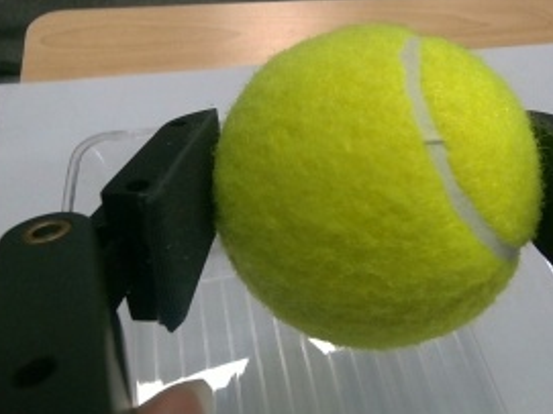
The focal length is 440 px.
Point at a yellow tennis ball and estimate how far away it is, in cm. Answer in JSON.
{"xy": [378, 186], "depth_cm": 6.1}
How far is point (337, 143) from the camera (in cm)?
6.2
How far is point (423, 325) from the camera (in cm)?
7.2
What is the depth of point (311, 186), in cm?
6.3
